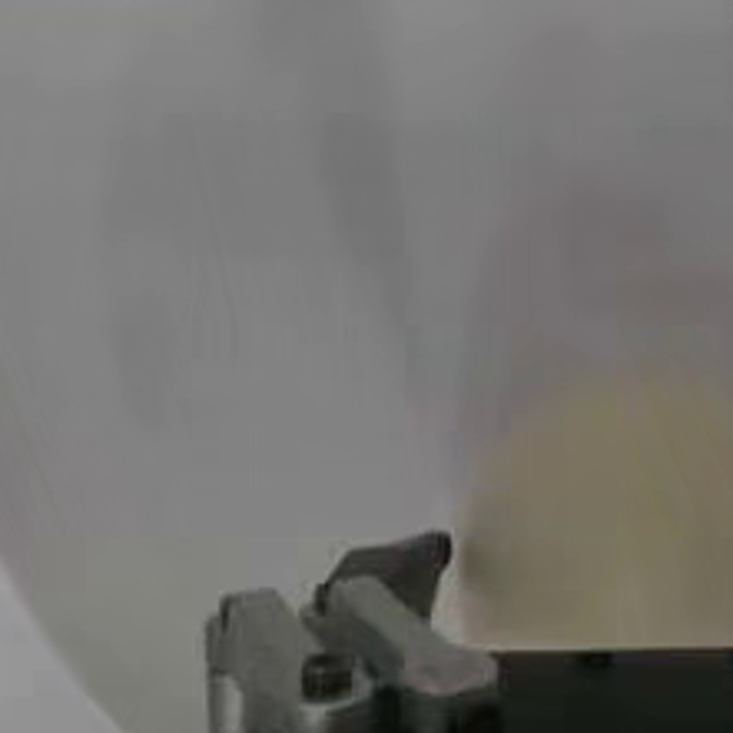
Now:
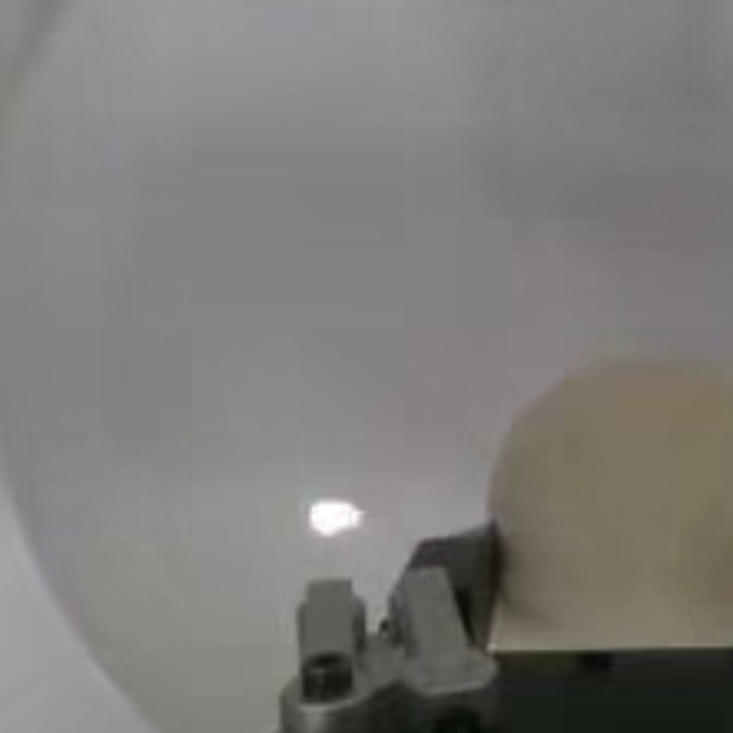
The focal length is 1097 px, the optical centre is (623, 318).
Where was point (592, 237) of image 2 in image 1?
[667, 116]
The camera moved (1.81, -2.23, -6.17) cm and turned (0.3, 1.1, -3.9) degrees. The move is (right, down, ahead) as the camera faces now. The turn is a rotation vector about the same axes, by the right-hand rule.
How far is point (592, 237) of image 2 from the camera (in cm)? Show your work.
In image 1: (667, 116)
Lens distortion: small
Corrected for the turn = (667, 116) rotated by (-0.3, -1.1, 3.9) degrees = (659, 125)
Shift in y = 125 - 237 = -112 px
Pixels from centre = 125 - 318 = -193 px
Depth = (focal length * move down - pixels from centre * move ahead) / shift = (1097 * (-2.23) - (-193) * (-6.17)) / (-112) = (-2446.31 - 1190.81) / (-112) = -3637.12 / (-112) = 32.5 cm
